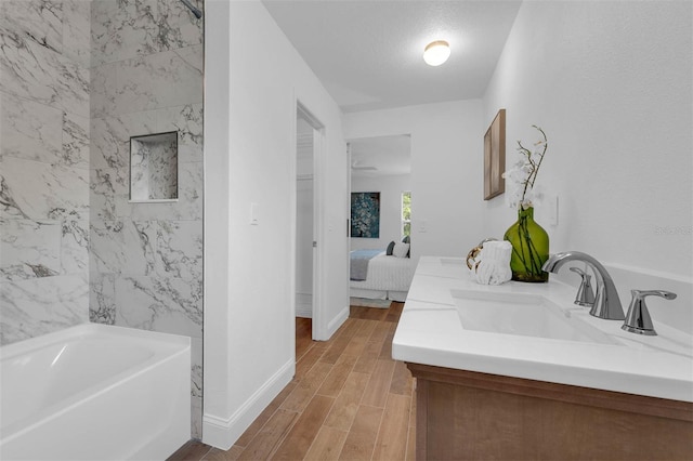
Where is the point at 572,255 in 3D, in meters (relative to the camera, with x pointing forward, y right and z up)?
(0.75, 0.56, -0.06)

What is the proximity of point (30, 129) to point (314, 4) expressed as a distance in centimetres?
168

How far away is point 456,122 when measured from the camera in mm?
3191

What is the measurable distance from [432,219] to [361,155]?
2562mm

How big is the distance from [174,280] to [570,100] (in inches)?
78.0

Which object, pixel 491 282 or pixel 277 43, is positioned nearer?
pixel 491 282

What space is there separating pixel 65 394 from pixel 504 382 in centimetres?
207

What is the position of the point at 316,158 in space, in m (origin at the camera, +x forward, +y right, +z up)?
(2.92, -0.29, 0.69)

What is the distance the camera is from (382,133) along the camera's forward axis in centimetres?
339

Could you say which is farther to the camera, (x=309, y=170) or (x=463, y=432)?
(x=309, y=170)

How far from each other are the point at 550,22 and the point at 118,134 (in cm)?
231

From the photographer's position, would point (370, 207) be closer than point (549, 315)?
No

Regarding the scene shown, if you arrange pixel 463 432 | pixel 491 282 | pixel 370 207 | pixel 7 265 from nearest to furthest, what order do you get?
pixel 463 432 < pixel 491 282 < pixel 7 265 < pixel 370 207

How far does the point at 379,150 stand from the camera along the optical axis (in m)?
5.11

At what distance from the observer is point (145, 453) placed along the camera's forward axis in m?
1.28

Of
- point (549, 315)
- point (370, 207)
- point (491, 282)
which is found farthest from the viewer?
point (370, 207)

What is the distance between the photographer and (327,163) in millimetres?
2951

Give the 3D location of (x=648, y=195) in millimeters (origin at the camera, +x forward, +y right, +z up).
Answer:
(740, 734, 86)

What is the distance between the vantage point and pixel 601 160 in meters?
0.94

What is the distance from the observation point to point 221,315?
59.0 inches

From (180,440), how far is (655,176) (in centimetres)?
206

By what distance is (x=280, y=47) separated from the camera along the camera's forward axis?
2.05 metres

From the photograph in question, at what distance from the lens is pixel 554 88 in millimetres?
1314
